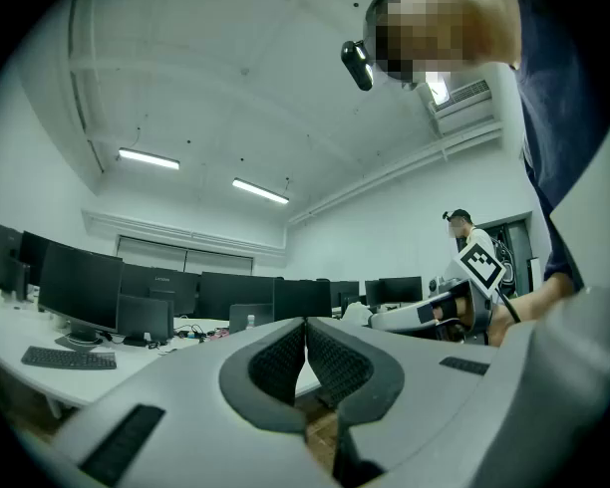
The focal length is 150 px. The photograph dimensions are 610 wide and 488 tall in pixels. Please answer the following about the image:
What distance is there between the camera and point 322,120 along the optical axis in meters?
1.913

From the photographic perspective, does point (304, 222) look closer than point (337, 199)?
No

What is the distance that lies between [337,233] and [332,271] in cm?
82.6

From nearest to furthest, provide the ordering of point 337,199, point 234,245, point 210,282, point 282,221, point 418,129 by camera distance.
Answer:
point 210,282, point 418,129, point 337,199, point 234,245, point 282,221

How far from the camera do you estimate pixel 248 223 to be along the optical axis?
385.0cm

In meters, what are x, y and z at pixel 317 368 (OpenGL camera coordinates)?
(0.009, -0.084, -0.083)

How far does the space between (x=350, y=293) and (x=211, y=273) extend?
1.591 meters

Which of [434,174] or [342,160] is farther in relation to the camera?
[342,160]

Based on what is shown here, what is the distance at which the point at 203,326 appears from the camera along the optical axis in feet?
3.302

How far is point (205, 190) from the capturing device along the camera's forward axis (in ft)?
10.777

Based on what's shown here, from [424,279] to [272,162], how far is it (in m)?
3.383

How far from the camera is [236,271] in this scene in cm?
392.4

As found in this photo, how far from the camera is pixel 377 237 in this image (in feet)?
8.352

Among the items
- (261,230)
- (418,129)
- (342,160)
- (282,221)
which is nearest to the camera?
(418,129)

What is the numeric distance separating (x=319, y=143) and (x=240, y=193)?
2.333 meters

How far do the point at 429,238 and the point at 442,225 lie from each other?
27.7 centimetres

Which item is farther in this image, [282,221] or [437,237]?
[282,221]

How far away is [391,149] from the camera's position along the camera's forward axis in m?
2.298

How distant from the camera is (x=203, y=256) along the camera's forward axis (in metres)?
3.492

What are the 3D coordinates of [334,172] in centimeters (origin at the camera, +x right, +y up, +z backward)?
(63.8, 153.9, -303.8)

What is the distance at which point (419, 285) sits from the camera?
1.676 metres

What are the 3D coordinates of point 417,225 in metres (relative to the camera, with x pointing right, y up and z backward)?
(1.775, 0.290, -2.065)

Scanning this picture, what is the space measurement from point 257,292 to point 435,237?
2.452 m
